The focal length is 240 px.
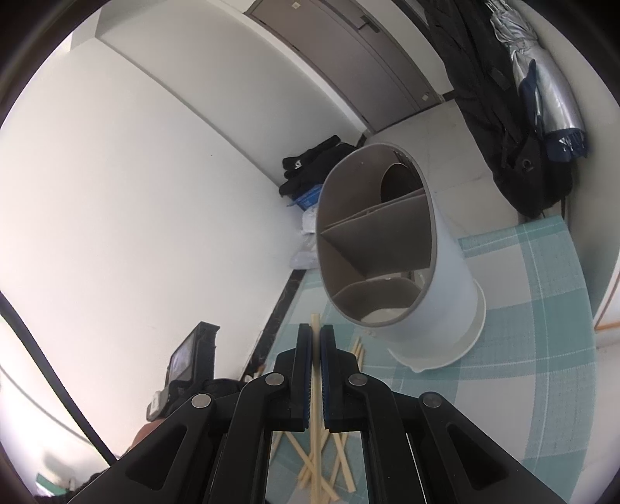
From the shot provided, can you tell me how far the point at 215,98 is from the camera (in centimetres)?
113.1

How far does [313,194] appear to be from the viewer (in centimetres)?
131.3

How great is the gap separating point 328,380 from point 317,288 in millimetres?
340

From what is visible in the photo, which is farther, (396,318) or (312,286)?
(312,286)

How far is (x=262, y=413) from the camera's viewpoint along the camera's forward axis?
0.06 m

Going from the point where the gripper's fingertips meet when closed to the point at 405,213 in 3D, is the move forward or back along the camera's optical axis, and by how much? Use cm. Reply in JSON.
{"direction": "forward", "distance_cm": 2.2}

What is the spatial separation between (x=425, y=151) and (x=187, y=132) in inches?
55.61

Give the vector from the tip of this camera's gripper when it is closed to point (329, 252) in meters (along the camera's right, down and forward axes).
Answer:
(0.009, -0.051, 0.081)

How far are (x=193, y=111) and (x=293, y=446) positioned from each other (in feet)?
5.08

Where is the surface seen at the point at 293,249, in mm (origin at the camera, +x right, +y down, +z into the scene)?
(-134, -112, 1373)

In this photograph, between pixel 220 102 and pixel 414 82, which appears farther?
pixel 414 82

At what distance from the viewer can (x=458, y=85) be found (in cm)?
22.0

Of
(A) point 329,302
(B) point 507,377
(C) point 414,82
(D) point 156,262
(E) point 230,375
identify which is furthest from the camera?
(C) point 414,82

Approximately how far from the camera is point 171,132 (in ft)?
3.07

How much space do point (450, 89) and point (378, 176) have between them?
7.513ft

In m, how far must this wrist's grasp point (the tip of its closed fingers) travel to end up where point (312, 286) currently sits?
0.31

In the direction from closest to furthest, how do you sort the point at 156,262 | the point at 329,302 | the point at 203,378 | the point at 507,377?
the point at 507,377 → the point at 203,378 → the point at 329,302 → the point at 156,262

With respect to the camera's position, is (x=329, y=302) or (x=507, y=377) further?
(x=329, y=302)

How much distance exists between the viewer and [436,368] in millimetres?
195

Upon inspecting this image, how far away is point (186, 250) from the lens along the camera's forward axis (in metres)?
0.98

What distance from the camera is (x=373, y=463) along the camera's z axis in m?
0.05

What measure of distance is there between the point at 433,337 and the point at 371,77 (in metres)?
2.41

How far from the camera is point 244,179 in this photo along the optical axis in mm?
1212

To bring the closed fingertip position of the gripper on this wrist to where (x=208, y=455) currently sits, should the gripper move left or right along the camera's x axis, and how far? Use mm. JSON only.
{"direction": "left", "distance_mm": 34}

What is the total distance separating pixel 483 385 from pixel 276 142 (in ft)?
5.38

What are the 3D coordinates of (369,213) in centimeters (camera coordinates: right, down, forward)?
(3.9, -4.2, 17.3)

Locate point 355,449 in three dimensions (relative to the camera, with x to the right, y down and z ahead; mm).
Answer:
(39, 183, 191)
